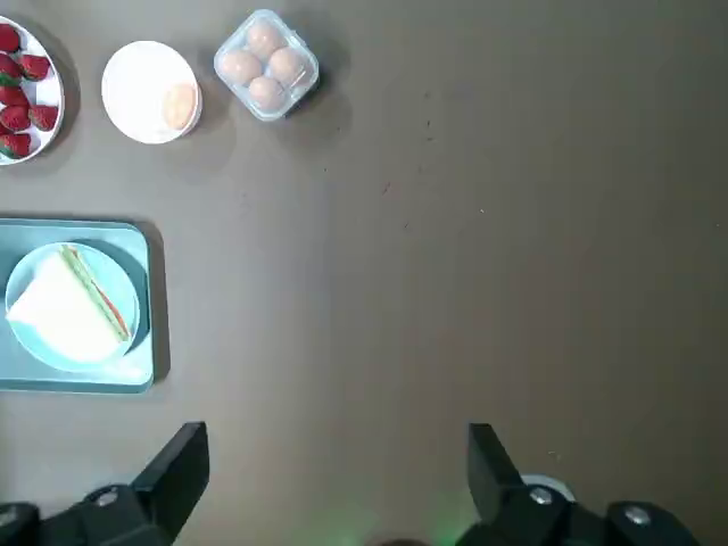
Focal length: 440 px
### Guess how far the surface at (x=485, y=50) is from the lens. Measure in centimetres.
55.6 cm

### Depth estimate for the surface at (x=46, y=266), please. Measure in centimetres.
56.0 cm

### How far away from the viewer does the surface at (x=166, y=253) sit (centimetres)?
61.3 cm

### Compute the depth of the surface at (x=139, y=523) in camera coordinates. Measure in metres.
0.084 m

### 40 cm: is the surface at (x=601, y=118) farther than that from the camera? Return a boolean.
true

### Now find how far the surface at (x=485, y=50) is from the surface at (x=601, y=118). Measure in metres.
0.175 m

